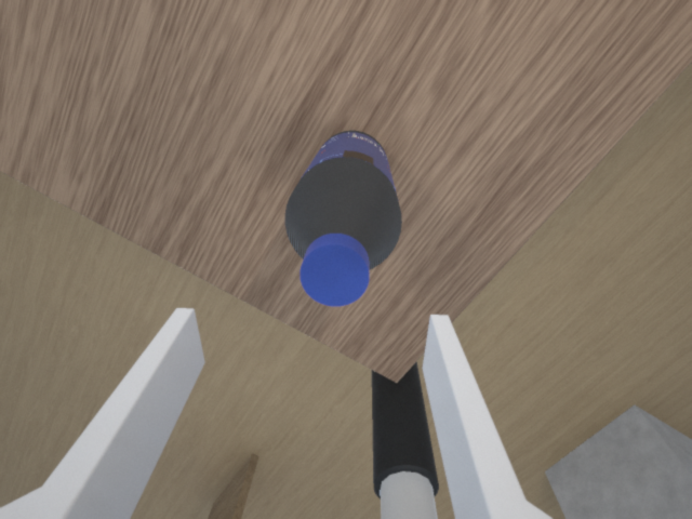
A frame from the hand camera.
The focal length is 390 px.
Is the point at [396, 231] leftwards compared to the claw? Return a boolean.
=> false
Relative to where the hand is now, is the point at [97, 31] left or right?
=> From what I can see, left.
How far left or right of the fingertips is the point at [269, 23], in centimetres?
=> Looks like 5.8 cm left.
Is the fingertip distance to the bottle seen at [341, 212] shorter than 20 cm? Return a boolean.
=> true
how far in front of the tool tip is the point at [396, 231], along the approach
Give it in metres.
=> The point at [396, 231] is 0.110 m ahead.
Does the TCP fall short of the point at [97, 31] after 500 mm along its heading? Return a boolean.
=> false
